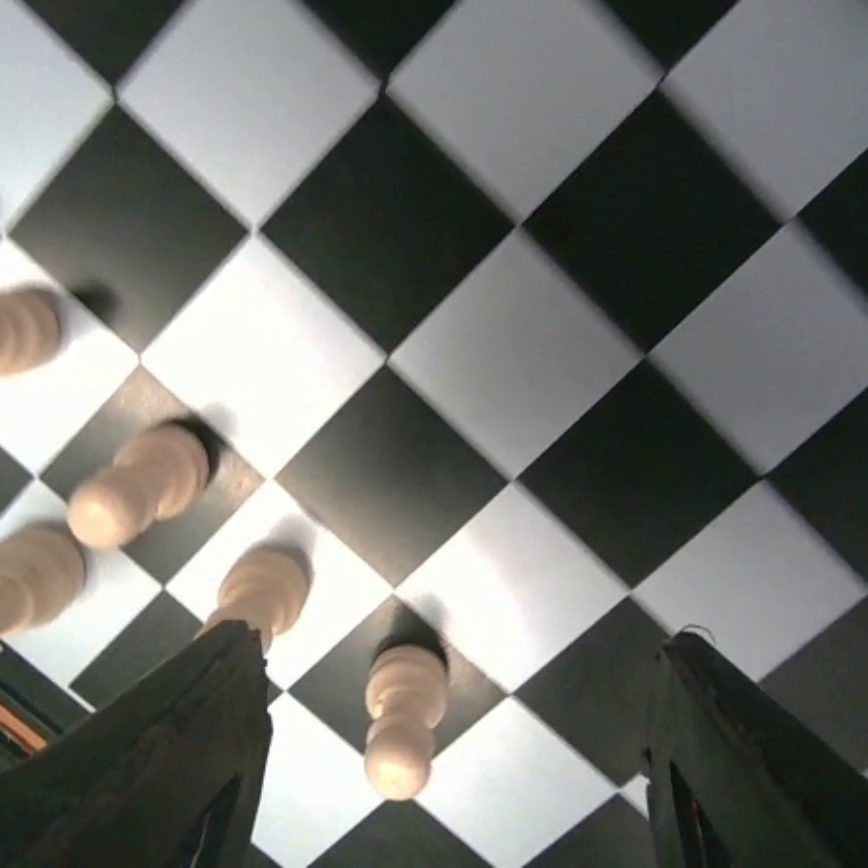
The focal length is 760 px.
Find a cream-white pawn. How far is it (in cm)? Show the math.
Location: (405, 692)
Edge pixels: (404, 799), (408, 646)
Span in the image = √((408 − 404)² + (799 − 646)²) = 153 px
True span ≈ 2.8 cm
Distance from the camera = focal length × true span ÷ span in the image = 760 × 2.8 ÷ 153 = 13.9 cm
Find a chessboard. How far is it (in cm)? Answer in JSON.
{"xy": [603, 291], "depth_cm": 13.0}
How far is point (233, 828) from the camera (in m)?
0.08
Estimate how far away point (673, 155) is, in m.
0.12
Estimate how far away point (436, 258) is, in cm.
13.0
